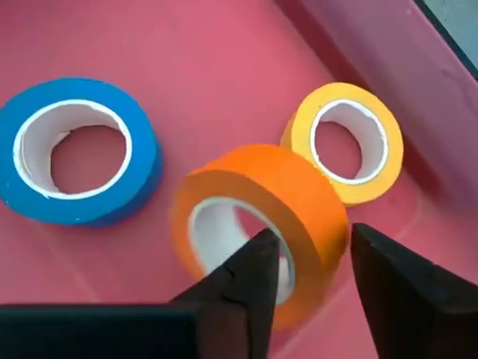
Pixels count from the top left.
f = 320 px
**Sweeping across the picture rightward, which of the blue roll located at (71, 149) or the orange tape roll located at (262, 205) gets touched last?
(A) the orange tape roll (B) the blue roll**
A

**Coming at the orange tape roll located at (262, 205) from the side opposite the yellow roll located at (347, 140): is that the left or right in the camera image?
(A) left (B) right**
A

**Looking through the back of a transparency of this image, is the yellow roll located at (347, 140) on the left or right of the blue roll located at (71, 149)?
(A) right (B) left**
B

